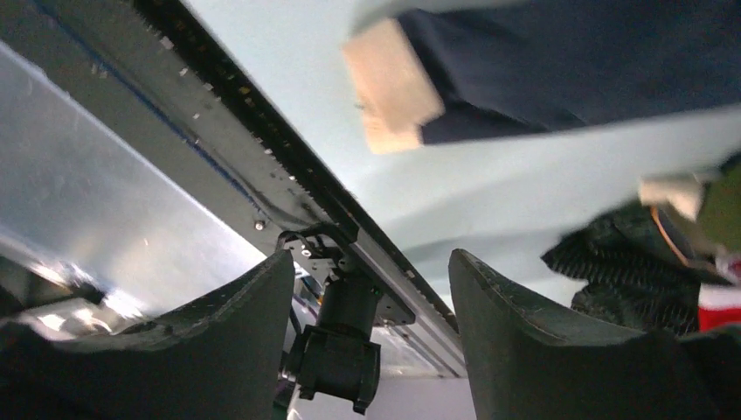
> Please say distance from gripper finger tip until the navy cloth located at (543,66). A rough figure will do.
12 centimetres.
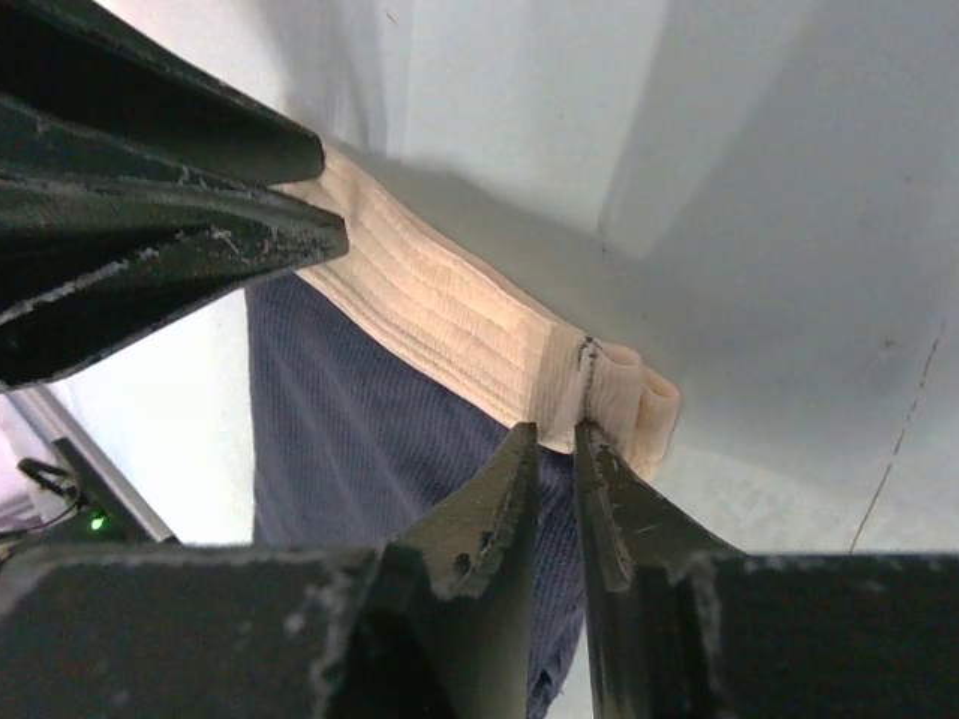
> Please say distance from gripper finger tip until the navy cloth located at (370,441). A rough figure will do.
8 centimetres.
